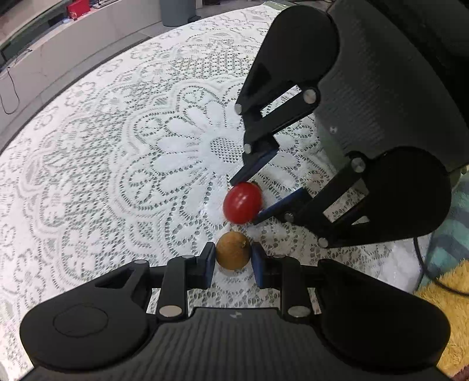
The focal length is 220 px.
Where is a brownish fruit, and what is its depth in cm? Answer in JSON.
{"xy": [233, 248], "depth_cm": 14.8}
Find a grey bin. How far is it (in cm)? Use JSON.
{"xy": [176, 12], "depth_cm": 103.8}
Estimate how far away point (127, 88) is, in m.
0.256
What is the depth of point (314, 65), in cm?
8.5
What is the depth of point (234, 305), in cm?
16.1
